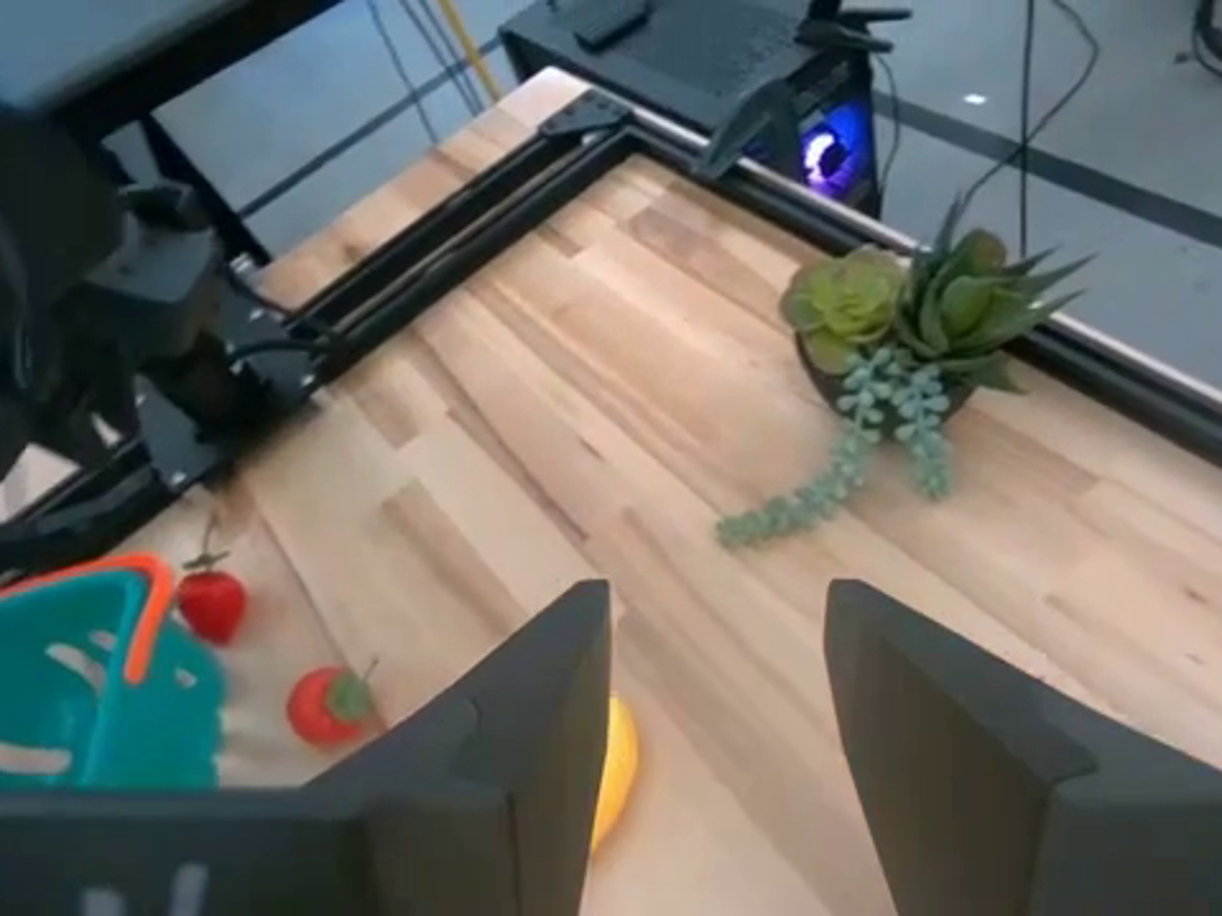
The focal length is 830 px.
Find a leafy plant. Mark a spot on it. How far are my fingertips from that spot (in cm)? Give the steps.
Where the fingertips would meet: at (732, 604), depth ≈ 10.9 cm
Leafy plant: at (843, 294), depth ≈ 41.4 cm
Ahead = object depth - fingertip depth = 41.4 - 10.9 = 30.5 cm
Right of the fingertips ≈ 8.5 cm
Down from the fingertips ≈ -10.3 cm
Distance = sqrt(ahead^2 + right^2 + down^2) = sqrt(30.5^2 + 8.5^2 + (-10.3)^2) = 33.3 cm
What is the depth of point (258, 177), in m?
2.549
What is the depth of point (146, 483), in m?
0.562
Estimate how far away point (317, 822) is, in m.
0.034
